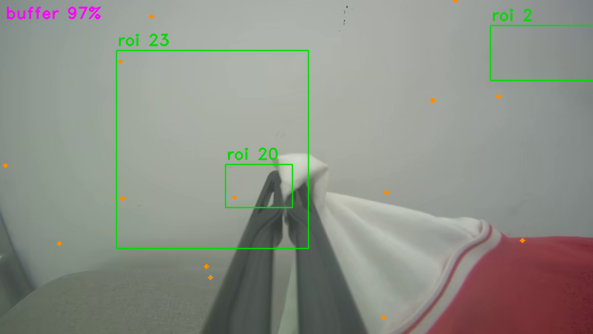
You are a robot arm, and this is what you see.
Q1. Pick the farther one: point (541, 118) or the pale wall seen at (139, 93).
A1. Point (541, 118).

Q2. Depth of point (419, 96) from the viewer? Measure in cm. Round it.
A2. Approx. 52 cm.

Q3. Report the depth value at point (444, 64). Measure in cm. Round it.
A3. Approx. 51 cm.

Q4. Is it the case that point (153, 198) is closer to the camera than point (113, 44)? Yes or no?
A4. No.

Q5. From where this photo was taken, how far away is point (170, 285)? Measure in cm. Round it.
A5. Approx. 40 cm.

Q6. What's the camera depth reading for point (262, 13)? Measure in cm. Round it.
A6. Approx. 45 cm.

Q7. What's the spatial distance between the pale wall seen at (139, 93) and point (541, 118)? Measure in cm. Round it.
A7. Approx. 99 cm.

